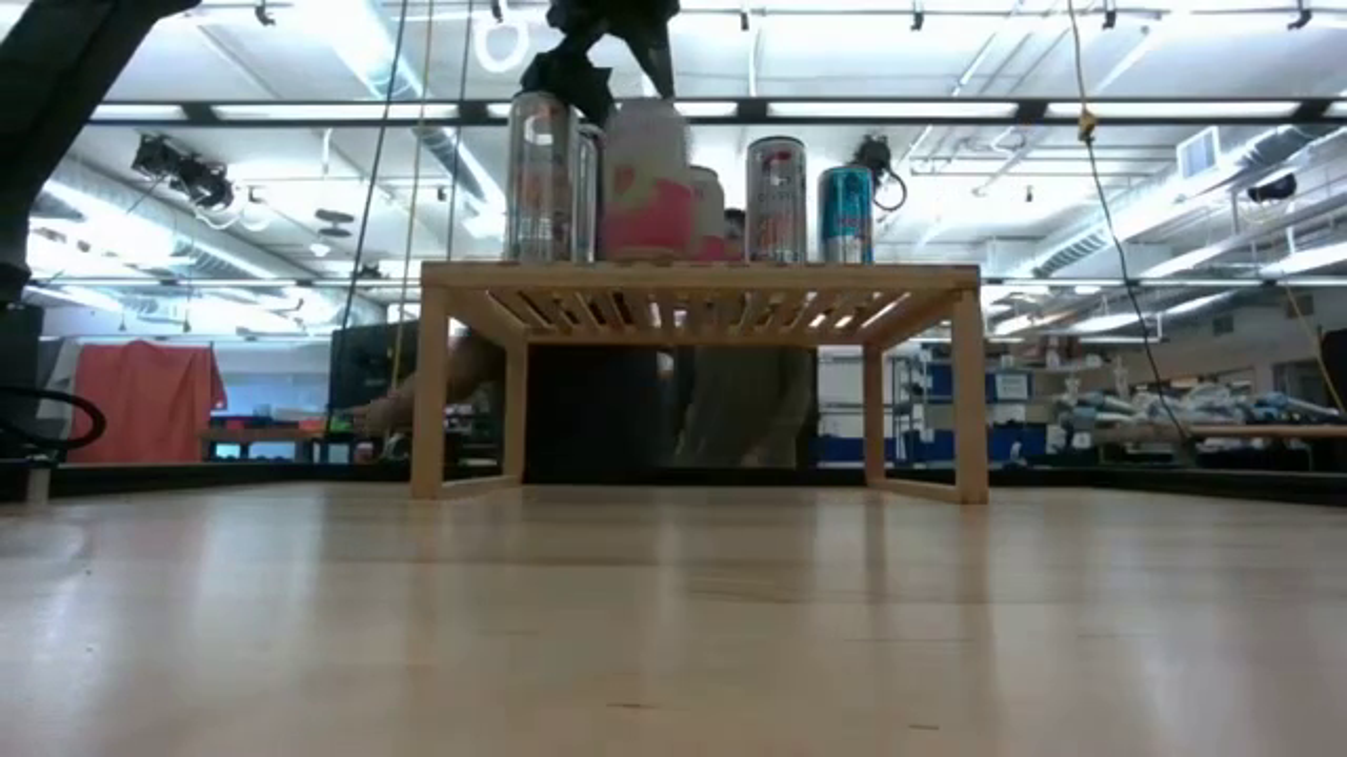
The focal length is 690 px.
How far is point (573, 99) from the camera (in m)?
0.545
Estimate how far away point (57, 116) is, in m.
0.407
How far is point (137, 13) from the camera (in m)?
0.429
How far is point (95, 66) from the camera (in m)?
0.416
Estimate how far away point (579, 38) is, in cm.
54.1
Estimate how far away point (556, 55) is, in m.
0.548
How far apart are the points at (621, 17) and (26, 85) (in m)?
0.355
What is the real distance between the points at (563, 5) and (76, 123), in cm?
32.2
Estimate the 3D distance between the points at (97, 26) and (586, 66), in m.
0.316
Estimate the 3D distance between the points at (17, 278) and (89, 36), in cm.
15.2
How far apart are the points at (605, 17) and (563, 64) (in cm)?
5.5
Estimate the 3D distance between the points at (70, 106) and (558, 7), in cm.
31.6
